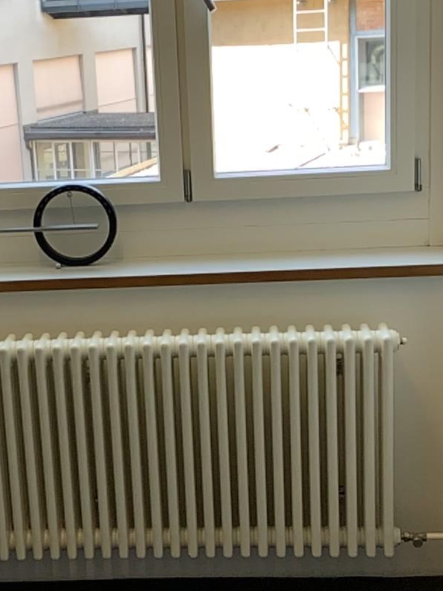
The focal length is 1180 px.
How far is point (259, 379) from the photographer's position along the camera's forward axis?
118 inches

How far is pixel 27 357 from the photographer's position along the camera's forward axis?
2977 mm

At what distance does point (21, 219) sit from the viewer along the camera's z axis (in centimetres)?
322

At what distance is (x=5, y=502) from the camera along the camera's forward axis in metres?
3.09

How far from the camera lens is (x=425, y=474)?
3.19 meters

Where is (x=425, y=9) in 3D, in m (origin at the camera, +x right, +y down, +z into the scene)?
(0.52, -0.73, 3.04)

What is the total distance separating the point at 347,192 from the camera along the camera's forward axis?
10.5 ft

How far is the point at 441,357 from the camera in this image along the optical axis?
311cm

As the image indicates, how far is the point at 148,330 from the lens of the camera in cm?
310

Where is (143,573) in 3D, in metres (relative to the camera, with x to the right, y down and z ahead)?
(-0.22, 0.76, 3.24)

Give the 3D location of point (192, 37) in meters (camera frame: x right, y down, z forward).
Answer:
(-0.07, -0.67, 3.07)

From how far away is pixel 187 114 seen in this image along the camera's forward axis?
10.3ft
